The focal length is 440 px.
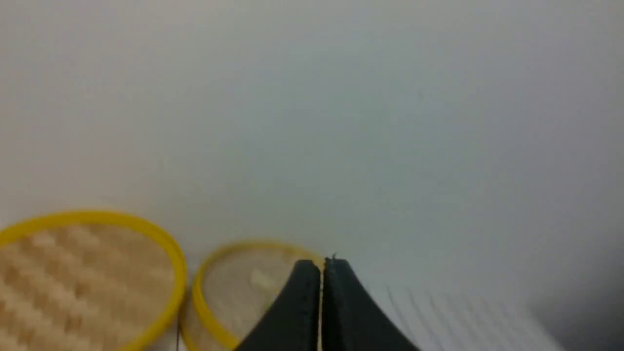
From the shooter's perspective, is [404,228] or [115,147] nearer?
[115,147]

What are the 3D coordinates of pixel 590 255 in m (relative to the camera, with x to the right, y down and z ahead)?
(0.559, 0.152, 0.895)

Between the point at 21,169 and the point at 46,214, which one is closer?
the point at 21,169

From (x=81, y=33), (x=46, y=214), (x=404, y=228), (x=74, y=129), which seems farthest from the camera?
(x=404, y=228)

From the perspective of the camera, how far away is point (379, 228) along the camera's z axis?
0.739 meters

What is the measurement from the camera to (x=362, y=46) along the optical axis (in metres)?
0.565

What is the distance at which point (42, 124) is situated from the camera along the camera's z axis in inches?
21.22

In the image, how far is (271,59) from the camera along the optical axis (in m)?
0.552

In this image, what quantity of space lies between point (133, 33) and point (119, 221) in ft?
0.804

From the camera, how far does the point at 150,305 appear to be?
1.679ft

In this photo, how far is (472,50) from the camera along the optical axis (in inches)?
23.49

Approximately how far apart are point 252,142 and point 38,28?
0.275 meters

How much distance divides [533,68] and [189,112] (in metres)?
0.479

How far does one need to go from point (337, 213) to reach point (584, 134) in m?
0.413

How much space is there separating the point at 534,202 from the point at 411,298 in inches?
10.99

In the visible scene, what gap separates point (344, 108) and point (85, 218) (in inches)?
14.77

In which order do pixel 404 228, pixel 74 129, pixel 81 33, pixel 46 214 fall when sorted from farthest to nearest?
pixel 404 228, pixel 46 214, pixel 74 129, pixel 81 33

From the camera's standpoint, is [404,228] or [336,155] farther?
[404,228]

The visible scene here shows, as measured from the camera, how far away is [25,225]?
54.1 centimetres

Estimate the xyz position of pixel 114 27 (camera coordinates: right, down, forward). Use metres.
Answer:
(-0.227, -0.174, 0.502)

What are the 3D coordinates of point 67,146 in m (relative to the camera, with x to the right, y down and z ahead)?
(-0.312, -0.044, 0.558)

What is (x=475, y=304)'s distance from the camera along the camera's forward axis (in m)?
0.897

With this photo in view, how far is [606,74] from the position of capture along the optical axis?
2.138 feet
